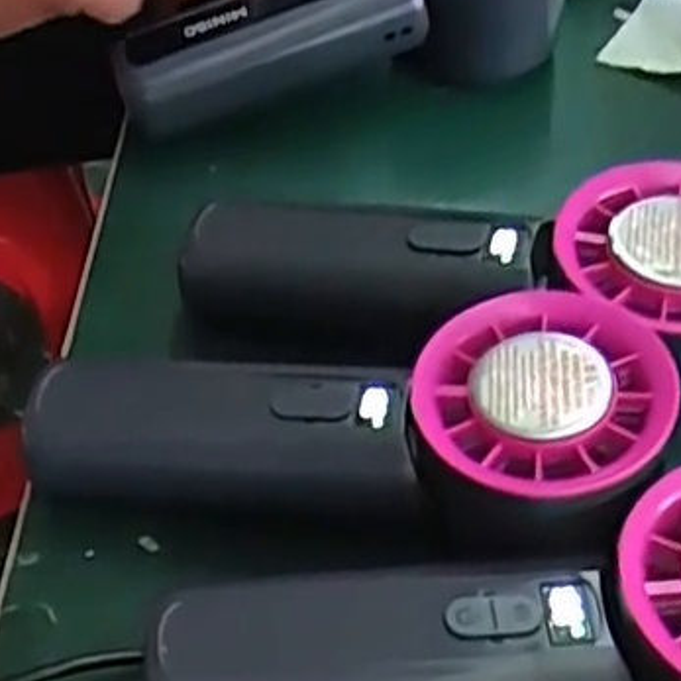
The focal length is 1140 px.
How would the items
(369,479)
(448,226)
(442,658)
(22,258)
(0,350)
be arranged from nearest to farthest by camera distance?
(442,658)
(369,479)
(448,226)
(22,258)
(0,350)

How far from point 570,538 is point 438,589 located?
0.031 metres

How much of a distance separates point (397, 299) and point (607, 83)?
164 mm

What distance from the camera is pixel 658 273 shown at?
0.285 m

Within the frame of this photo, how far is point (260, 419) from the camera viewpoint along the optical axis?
27.8cm

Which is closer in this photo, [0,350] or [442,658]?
[442,658]

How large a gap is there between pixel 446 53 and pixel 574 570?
220 mm

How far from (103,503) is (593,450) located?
0.414 feet

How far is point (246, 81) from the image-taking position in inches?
15.24

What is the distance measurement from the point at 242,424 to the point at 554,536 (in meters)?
0.079

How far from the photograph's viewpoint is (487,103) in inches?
16.51

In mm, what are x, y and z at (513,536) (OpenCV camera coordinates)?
(38, 43, 252)

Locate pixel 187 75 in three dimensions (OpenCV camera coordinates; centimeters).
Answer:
(-5.1, -8.7, 37.8)

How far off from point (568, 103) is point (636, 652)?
0.245 metres

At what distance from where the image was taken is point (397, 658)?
24.0cm

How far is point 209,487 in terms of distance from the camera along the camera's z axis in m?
0.284

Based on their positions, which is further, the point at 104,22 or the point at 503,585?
the point at 104,22

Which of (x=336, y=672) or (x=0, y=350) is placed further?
(x=0, y=350)

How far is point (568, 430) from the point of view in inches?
9.94

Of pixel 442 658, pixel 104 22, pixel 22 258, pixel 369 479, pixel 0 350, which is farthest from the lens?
pixel 0 350

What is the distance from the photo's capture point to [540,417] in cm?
25.4

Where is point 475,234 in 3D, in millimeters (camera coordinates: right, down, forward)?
(36, -28, 309)

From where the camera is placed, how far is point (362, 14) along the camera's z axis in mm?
391
